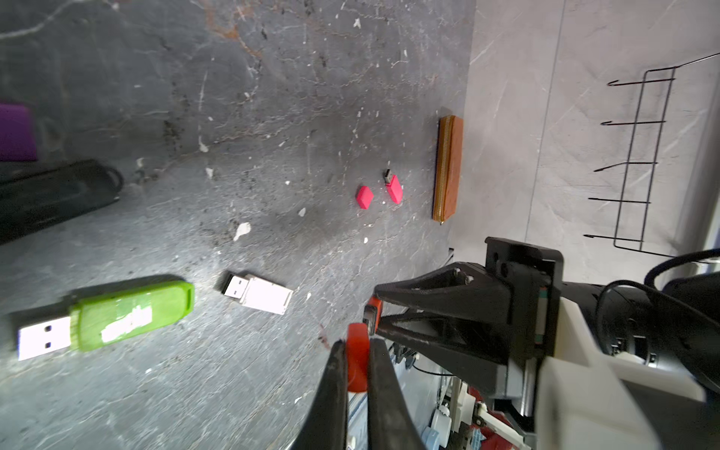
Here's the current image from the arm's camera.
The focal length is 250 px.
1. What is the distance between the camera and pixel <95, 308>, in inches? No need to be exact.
The depth is 4 in.
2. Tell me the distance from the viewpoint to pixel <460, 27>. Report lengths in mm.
It's roughly 518 mm from the lens.
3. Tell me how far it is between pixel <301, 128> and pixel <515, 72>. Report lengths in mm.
Just about 684 mm.
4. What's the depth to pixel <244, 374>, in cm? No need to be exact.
18 cm, roughly.
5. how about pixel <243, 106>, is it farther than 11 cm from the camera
yes
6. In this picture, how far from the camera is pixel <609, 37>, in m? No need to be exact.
I'd say 0.54 m.
